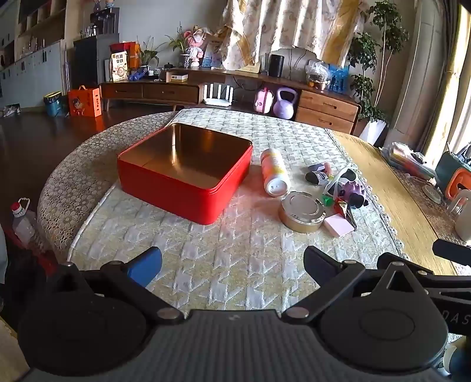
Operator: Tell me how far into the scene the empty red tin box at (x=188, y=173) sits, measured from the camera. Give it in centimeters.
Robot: Depth: 40.6 centimeters.
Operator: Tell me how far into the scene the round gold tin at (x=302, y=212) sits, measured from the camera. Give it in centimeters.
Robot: Depth: 32.6 centimeters.
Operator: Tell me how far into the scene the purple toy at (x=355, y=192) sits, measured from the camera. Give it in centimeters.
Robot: Depth: 35.7 centimeters.
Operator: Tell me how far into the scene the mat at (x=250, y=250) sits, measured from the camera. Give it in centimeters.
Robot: Depth: 28.7 centimeters.
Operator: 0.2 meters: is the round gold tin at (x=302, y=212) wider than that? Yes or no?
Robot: no
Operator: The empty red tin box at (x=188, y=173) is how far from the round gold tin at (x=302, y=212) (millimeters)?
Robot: They're about 216 millimeters apart.
